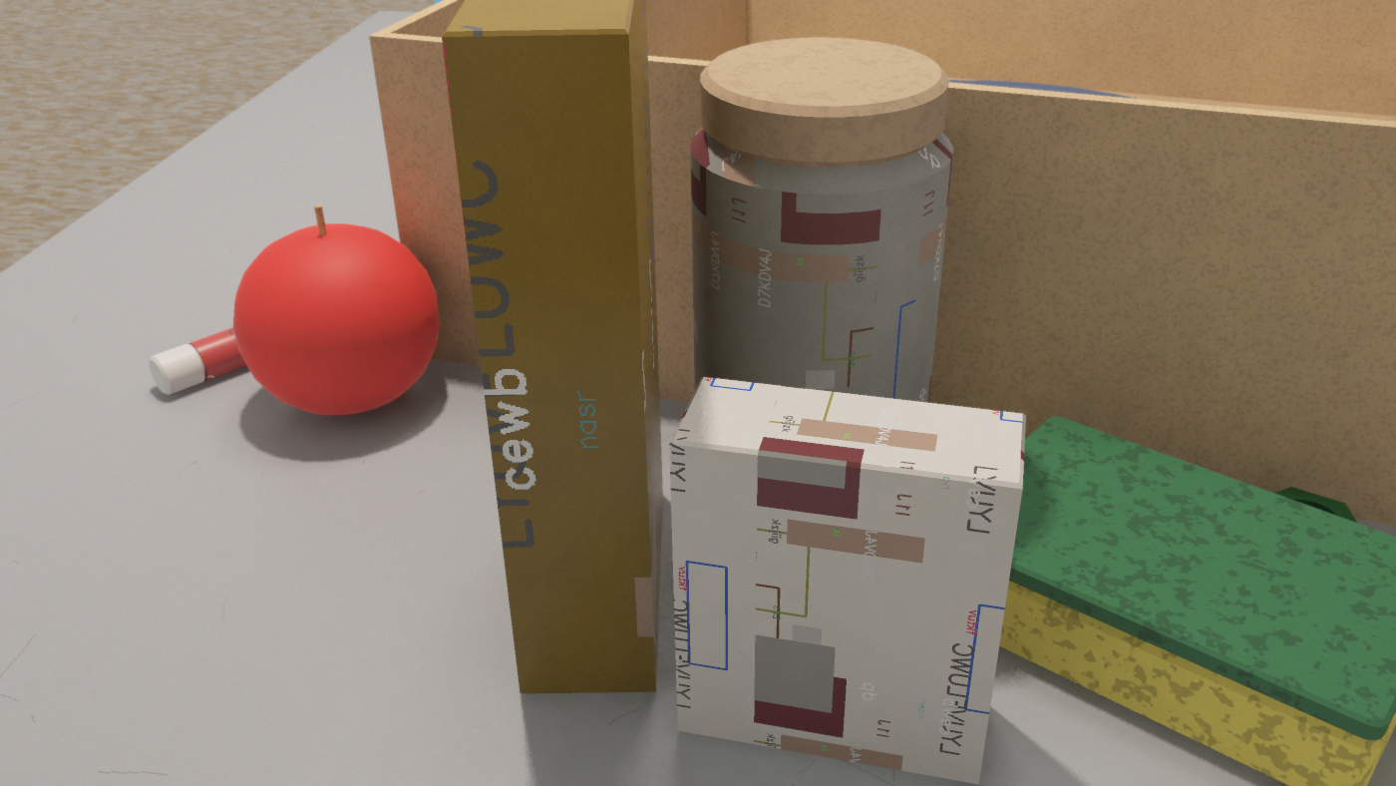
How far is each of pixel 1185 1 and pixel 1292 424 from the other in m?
0.398

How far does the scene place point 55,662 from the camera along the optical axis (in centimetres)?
32.9

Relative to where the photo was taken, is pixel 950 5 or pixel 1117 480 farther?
pixel 950 5

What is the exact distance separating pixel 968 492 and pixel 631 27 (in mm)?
113

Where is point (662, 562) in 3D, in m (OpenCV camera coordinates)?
(-0.010, 0.049, 0.362)

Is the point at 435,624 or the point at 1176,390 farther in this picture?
the point at 1176,390

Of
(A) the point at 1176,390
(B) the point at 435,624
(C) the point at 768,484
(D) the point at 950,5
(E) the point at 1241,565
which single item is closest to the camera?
(C) the point at 768,484

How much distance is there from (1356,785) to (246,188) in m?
0.538

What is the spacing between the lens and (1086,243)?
361mm

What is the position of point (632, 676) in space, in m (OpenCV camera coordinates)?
(-0.016, 0.071, 0.313)

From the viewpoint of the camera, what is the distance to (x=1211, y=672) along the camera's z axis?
11.36 inches

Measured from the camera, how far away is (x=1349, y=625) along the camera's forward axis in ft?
0.957

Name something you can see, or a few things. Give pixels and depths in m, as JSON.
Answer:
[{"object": "box", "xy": [565, 325], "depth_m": 0.261}]

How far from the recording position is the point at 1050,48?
2.359 feet

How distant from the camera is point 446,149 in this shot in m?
0.419

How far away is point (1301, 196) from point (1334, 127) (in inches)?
0.78

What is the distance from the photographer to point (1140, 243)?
1.167ft

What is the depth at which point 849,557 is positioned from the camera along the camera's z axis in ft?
0.868
